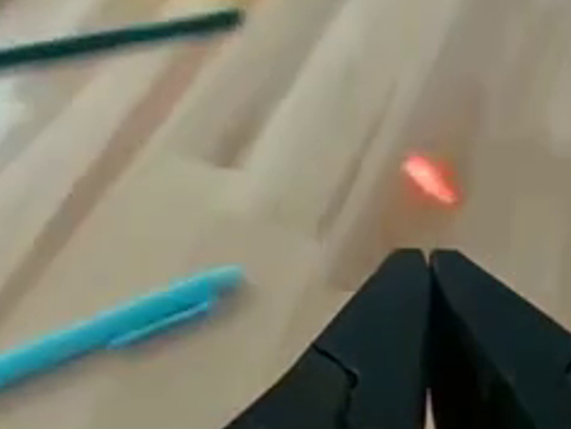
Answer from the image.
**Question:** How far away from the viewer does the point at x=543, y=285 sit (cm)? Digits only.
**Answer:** 29.1

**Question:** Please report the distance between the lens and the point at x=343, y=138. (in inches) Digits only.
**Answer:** 13.7

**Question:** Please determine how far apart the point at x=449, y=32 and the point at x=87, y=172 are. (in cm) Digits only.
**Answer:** 20.0

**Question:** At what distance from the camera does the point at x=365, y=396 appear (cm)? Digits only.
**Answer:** 6.6

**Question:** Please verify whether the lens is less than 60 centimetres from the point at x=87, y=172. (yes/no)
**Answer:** Yes.

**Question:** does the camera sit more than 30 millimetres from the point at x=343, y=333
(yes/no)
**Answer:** Yes.

